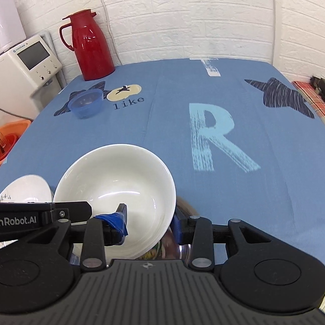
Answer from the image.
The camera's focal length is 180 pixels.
Query: Find the depth of the surface at (156, 15). Give it in inches. Just the number.
Result: 21.6
Query: What's the range from the camera to the blue tabletop seen at (224, 199)? Give it in inches. Just the number.
Result: 10.2
Query: I'd like to know which is nearer the camera: the surface at (227, 121) or the red jug seen at (92, 47).
Result: surface at (227, 121)
Query: I'd like the distance from the camera to the surface at (190, 13). Give it in inches. Just the number.
Result: 20.9
